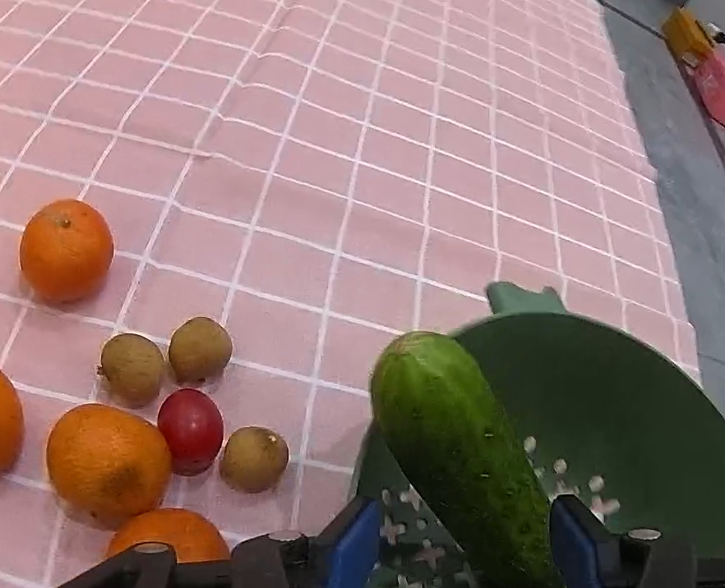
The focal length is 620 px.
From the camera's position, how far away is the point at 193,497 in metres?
0.227

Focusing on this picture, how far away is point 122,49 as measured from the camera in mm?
360

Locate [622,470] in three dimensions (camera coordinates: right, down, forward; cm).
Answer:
(12.6, 8.5, 27.0)

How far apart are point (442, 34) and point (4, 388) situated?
44.4 centimetres

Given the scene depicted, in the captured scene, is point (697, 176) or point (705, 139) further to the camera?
point (705, 139)

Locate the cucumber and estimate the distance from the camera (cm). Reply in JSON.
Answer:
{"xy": [469, 457], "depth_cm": 16.5}

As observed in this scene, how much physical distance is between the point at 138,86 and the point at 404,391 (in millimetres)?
286

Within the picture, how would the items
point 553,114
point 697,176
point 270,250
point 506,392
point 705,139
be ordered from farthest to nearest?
1. point 705,139
2. point 697,176
3. point 553,114
4. point 270,250
5. point 506,392

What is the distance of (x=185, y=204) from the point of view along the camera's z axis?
1.008 feet

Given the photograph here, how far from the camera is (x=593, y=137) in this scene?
19.22 inches

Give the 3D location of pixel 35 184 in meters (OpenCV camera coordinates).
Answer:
(-0.172, -0.060, 0.283)

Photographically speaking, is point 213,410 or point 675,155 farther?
point 675,155

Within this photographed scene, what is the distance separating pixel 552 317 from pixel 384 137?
0.202m

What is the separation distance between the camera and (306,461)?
0.251 meters

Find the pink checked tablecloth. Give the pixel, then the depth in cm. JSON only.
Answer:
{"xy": [297, 63], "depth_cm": 40.3}

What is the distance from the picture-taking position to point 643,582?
0.249 ft

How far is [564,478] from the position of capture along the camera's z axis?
0.280m

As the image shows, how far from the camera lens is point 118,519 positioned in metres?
0.191

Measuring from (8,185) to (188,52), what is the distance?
157mm
